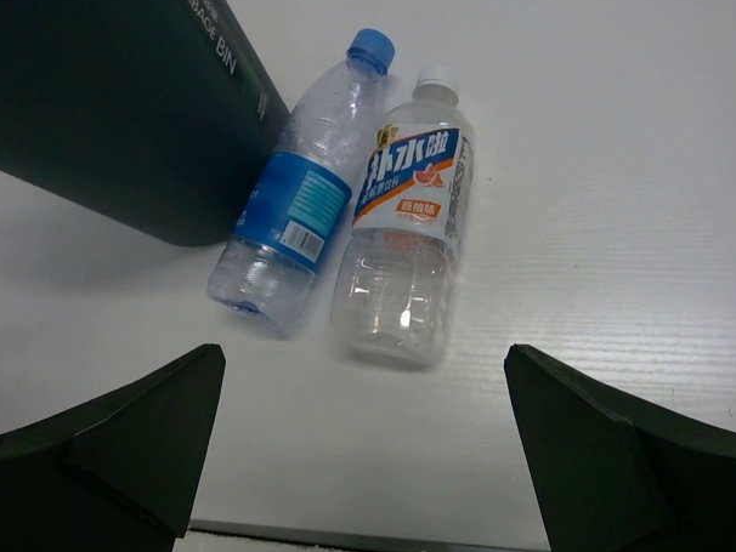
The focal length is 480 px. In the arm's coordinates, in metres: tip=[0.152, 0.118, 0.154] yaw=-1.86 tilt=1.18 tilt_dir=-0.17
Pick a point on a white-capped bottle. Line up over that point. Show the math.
White-capped bottle: at (394, 283)
Spot straight below the gripper: (438, 399)
Error right in the picture ≈ -0.014 m
Error up in the picture ≈ 0.062 m
Picture right, in the arm's axes = (cos(yaw), sin(yaw)) = (cos(-1.86), sin(-1.86)) = (-0.285, -0.958)
Picture up, in the arm's axes = (-sin(yaw), cos(yaw)) = (0.958, -0.285)
Move = error right · picture right + error up · picture up = -0.014 · (-0.285, -0.958) + 0.062 · (0.958, -0.285) = (0.063, -0.004) m
Goal = tip + move = (0.152, 0.118) + (0.063, -0.004) = (0.215, 0.114) m
Distance to move = √(0.063² + (-0.004)²) = 0.063 m
Lined up to begin with (within 0.02 m)? 0.063 ≥ 0.02, so no
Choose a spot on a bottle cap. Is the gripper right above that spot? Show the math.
Bottle cap: at (369, 45)
Spot straight below the gripper: (438, 399)
Error right in the picture ≈ -0.029 m
Error up in the picture ≈ 0.244 m
Picture right, in the arm's axes = (cos(yaw), sin(yaw)) = (cos(-1.86), sin(-1.86)) = (-0.285, -0.958)
Picture up, in the arm's axes = (-sin(yaw), cos(yaw)) = (0.958, -0.285)
Move = error right · picture right + error up · picture up = -0.029 · (-0.285, -0.958) + 0.244 · (0.958, -0.285) = (0.242, -0.042) m
Goal = tip + move = (0.152, 0.118) + (0.242, -0.042) = (0.394, 0.076) m
Distance to move = √(0.242² + (-0.042)²) = 0.246 m
Lined up (within 0.02 m)? 0.246 ≥ 0.02, so no
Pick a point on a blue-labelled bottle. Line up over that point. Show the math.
Blue-labelled bottle: at (270, 263)
Spot straight below the gripper: (438, 399)
Error right in the picture ≈ -0.096 m
Error up in the picture ≈ 0.083 m
Picture right, in the arm's axes = (cos(yaw), sin(yaw)) = (cos(-1.86), sin(-1.86)) = (-0.285, -0.958)
Picture up, in the arm's axes = (-sin(yaw), cos(yaw)) = (0.958, -0.285)
Move = error right · picture right + error up · picture up = -0.096 · (-0.285, -0.958) + 0.083 · (0.958, -0.285) = (0.107, 0.068) m
Goal = tip + move = (0.152, 0.118) + (0.107, 0.068) = (0.259, 0.186) m
Distance to move = √(0.107² + 0.068²) = 0.127 m
Lined up to begin with (within 0.02 m)? 0.127 ≥ 0.02, so no
